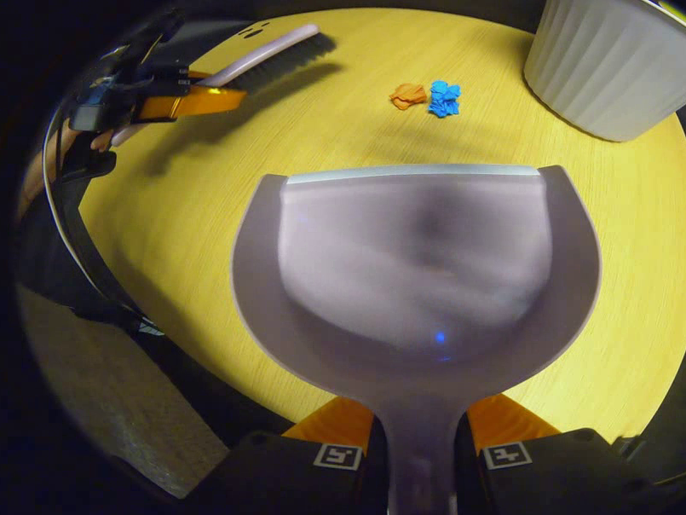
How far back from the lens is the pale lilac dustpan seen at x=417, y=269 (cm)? The camera is 16.5 centimetres from the pale lilac dustpan seen at x=417, y=269.
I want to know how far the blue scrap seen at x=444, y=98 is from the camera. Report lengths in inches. Roughly 8.7 inches.
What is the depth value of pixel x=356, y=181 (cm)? Roughly 18.1 centimetres from the viewpoint.
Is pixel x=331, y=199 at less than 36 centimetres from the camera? yes
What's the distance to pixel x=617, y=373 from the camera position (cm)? Somewhere near 13.9 centimetres.
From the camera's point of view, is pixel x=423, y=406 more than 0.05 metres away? yes
